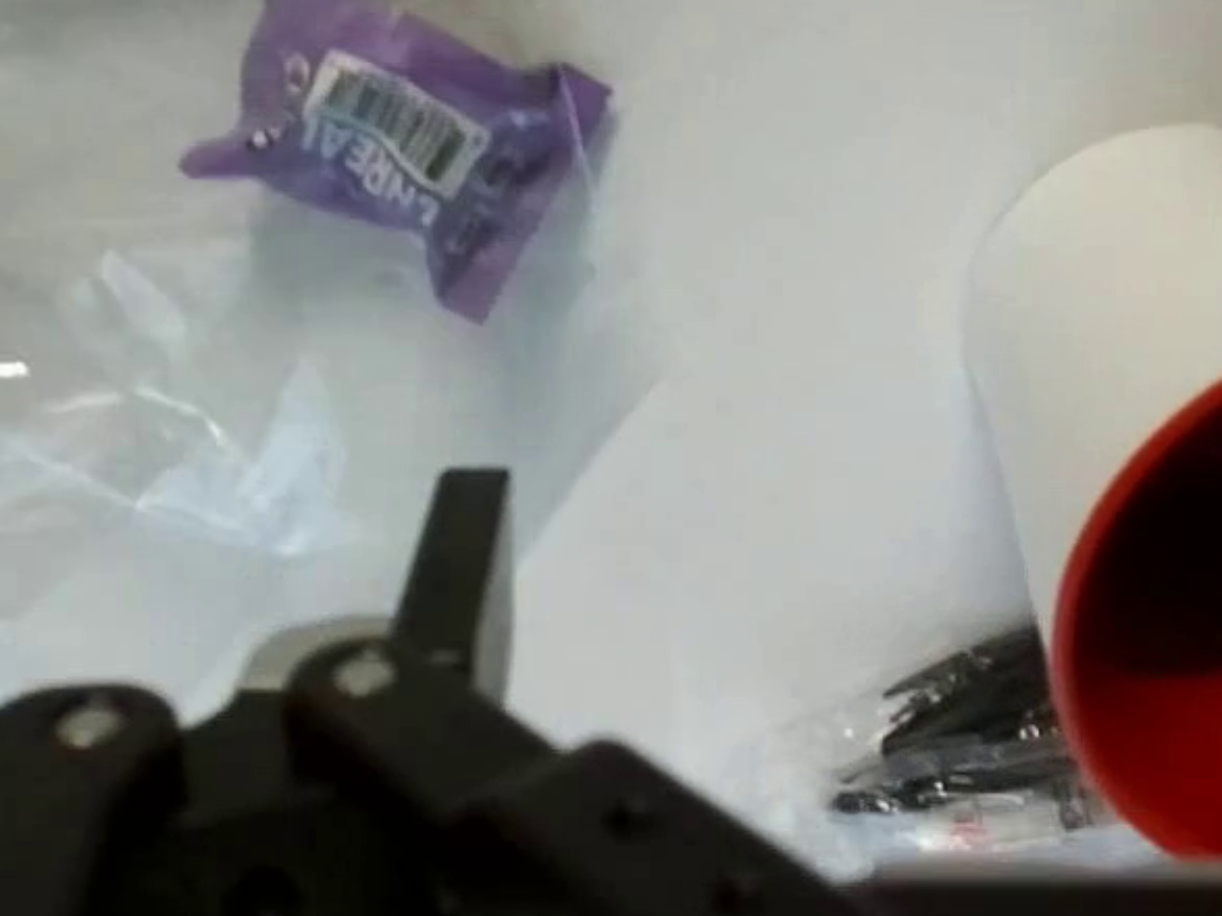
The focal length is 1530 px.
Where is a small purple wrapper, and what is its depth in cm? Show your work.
Location: (398, 130)
Endpoints: (247, 56), (548, 207)
Span in pixels = √((548 - 247)² + (207 - 56)²) = 337 px
Actual span ≈ 5.8 cm
Depth = focal length × actual span / span in pixels = 1530 × 5.8 / 337 = 26.3 cm
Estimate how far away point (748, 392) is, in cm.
29.6
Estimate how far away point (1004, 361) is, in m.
0.251
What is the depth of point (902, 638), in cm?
31.7
